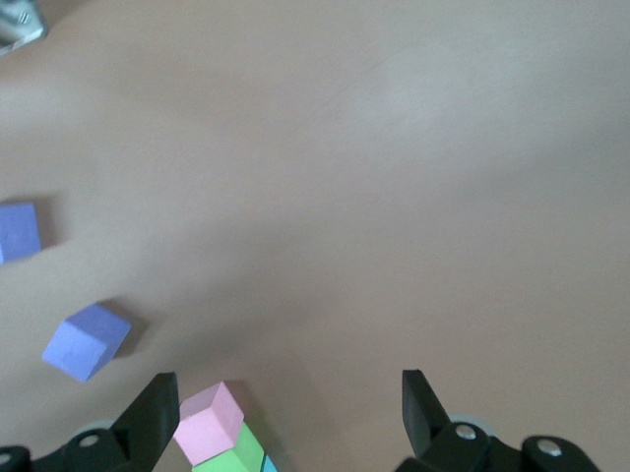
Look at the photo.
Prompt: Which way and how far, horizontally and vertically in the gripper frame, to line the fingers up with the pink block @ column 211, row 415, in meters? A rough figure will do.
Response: Left: 0.11 m, down: 0.18 m

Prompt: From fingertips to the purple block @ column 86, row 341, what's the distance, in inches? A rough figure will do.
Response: 15 in

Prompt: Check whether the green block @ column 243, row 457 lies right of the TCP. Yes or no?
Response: No

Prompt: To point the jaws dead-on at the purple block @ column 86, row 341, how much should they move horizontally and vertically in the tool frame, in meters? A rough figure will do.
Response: Left: 0.25 m, down: 0.09 m

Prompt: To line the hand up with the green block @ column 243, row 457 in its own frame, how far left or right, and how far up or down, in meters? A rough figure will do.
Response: Left: 0.08 m, down: 0.25 m

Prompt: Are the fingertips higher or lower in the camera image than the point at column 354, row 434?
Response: Higher

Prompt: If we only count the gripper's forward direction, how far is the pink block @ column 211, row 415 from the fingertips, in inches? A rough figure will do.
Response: 10 in

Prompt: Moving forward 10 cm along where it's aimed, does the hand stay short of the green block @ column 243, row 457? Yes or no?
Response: Yes

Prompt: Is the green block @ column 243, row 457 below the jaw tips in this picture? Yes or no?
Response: Yes

